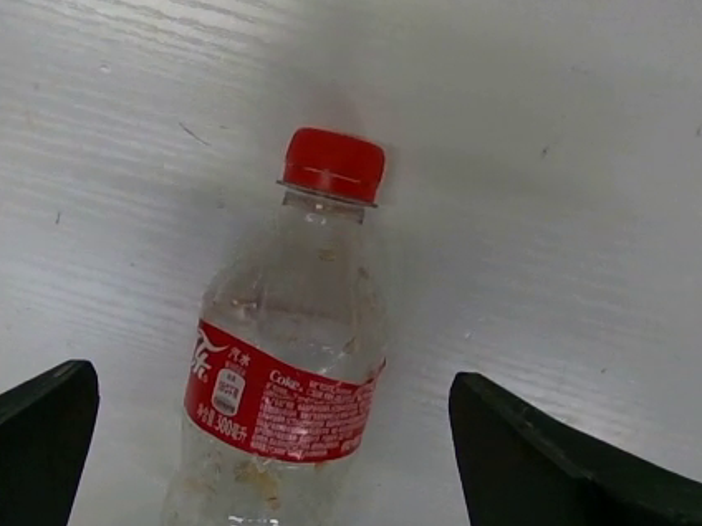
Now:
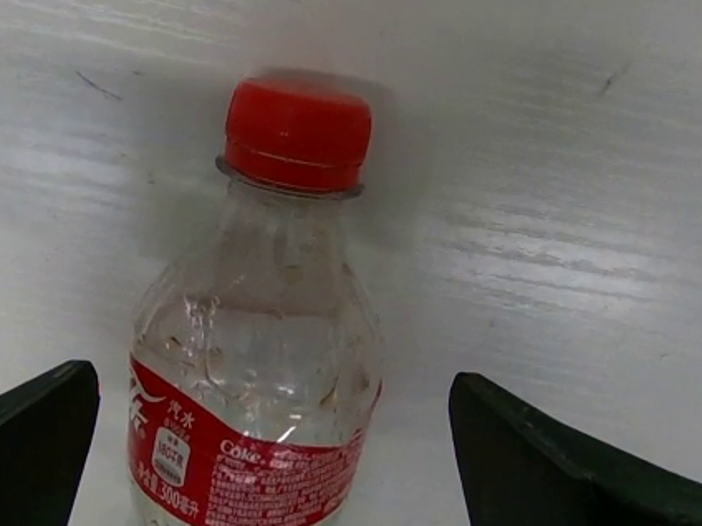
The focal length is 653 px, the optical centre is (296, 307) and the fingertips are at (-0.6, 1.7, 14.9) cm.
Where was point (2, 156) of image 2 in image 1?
[116, 180]
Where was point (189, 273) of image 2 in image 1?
[252, 257]
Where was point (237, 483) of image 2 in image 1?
[280, 408]
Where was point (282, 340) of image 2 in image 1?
[317, 303]
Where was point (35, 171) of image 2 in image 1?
[140, 193]
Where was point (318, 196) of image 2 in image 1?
[348, 200]
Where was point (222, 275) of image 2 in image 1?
[276, 257]
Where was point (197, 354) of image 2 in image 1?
[254, 314]
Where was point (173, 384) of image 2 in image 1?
[234, 336]
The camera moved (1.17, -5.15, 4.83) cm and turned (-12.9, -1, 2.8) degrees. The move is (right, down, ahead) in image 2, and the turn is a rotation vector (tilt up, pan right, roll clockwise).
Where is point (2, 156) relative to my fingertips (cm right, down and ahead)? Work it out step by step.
Same point in image 1: (116, 180)
Lens distortion: small
Corrected for the turn = (116, 180) rotated by (12.9, 1, -2.8) degrees = (106, 28)
Parallax in y = 28 - 156 = -128 px
Pixels from centre = 28 - 307 = -279 px
Depth = (focal length × move down - pixels from centre × move ahead) / parallax = (653 × (-5.15) - (-279) × 4.83) / (-128) = (-3362.95 - (-1347.57)) / (-128) = -2015.38 / (-128) = 15.7 cm
Right of the camera = (x - centre x) × depth / focal length = (2 - 296) × 15.7 / 653 = -7.1 cm
Down from the camera = (y - centre y) × depth / focal length = (156 - 307) × 15.7 / 653 = -3.6 cm
From the fingertips = (right, down, depth) - fingertips = (-7.1, -3.6, 15.7) - (-0.6, 1.7, 14.9) = (-6.5, -5.3, 0.8) cm
Would closing now pinch that exact spot? no
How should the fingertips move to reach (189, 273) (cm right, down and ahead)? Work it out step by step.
Same point in image 1: (252, 257)
Lens distortion: small
Corrected for the turn = (252, 257) rotated by (12.9, 1, -2.8) degrees = (256, 106)
Parallax in y = 106 - 273 = -167 px
Pixels from centre = 106 - 307 = -201 px
Depth = (focal length × move down - pixels from centre × move ahead) / parallax = (653 × (-5.15) - (-201) × 4.83) / (-167) = (-3362.95 - (-970.83)) / (-167) = -2392.12 / (-167) = 14.3 cm
Right of the camera = (x - centre x) × depth / focal length = (189 - 296) × 14.3 / 653 = -2.3 cm
Down from the camera = (y - centre y) × depth / focal length = (273 - 307) × 14.3 / 653 = -0.7 cm
From the fingertips = (right, down, depth) - fingertips = (-2.3, -0.7, 14.3) - (-0.6, 1.7, 14.9) = (-1.7, -2.4, -0.6) cm
Would closing now pinch that exact spot? no
